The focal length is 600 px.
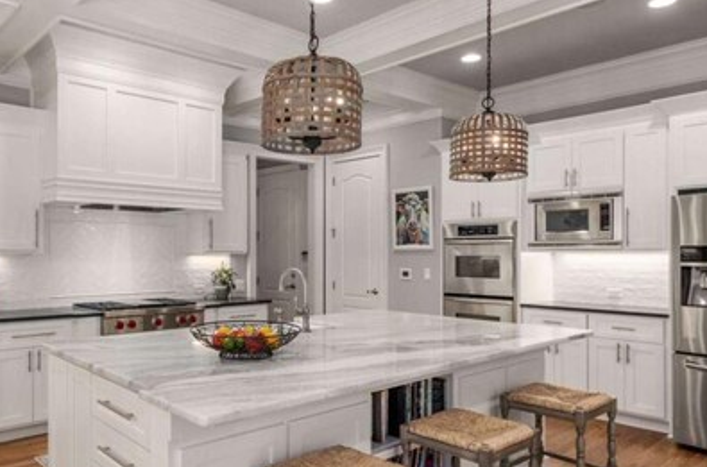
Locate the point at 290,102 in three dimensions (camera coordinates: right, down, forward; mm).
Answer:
(-228, -460, 2143)

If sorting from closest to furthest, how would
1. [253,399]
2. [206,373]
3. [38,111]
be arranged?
[253,399] < [206,373] < [38,111]

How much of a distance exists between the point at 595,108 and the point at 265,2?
3.14 metres

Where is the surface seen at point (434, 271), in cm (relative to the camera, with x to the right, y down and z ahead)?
(74, 37, 590)

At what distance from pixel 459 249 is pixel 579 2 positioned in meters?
2.56

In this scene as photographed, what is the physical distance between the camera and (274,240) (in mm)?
7663

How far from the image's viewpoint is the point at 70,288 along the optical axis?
4.64 m

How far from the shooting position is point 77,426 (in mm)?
2371

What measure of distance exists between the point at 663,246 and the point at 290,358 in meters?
3.43

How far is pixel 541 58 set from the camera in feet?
17.3

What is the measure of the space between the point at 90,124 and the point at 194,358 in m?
2.49

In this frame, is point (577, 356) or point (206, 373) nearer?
point (206, 373)

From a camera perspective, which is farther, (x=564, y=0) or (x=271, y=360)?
(x=564, y=0)

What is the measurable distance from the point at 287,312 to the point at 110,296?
2.27m

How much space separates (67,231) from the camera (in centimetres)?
462

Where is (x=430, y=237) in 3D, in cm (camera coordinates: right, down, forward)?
(71, 4, 590)

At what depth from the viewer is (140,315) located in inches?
173

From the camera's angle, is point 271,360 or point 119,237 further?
point 119,237

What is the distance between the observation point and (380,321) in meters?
3.73

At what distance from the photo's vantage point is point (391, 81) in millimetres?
5278

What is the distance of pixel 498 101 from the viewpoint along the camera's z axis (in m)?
6.17

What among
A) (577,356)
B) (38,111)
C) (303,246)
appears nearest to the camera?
(38,111)

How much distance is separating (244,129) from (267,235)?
1.91m
